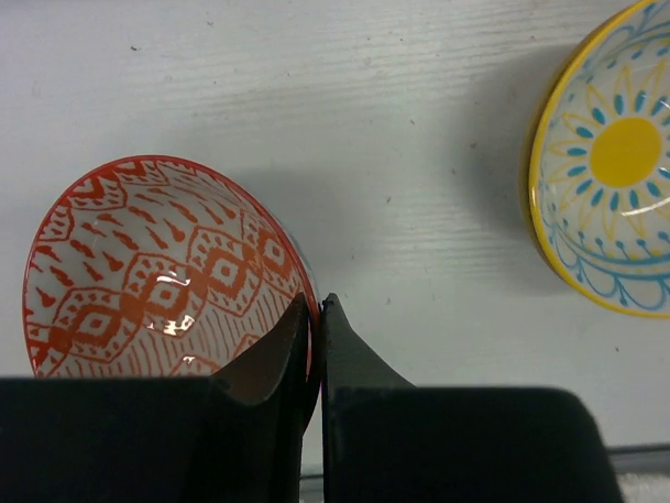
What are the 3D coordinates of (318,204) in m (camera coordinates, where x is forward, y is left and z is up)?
(0.222, 0.009, 0.024)

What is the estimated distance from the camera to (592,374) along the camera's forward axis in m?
0.244

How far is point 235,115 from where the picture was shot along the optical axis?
0.212 metres

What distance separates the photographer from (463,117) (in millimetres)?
211

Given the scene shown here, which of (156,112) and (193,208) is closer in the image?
(193,208)

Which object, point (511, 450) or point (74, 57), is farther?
point (74, 57)

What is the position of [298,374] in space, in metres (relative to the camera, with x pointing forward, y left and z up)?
(0.108, 0.009, -0.031)

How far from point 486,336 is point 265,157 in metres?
0.155

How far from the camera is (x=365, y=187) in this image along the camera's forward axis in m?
0.220

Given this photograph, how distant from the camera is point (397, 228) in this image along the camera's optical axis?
225 millimetres

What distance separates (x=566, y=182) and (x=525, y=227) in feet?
0.122

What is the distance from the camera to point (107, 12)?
202 millimetres

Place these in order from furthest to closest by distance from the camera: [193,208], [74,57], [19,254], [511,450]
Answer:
[19,254], [74,57], [193,208], [511,450]

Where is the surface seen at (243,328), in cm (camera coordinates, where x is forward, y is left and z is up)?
(17.3, 3.7, -3.1)

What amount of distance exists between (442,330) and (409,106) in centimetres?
12.1

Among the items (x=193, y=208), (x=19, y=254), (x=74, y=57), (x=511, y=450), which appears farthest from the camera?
(x=19, y=254)

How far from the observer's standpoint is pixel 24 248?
231 mm

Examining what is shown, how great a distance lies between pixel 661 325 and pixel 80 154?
1.071ft

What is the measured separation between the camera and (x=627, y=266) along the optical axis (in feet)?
0.632

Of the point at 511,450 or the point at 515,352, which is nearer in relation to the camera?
the point at 511,450

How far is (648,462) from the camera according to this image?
25.8cm

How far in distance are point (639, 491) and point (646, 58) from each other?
0.251m

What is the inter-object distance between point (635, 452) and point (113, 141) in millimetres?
347
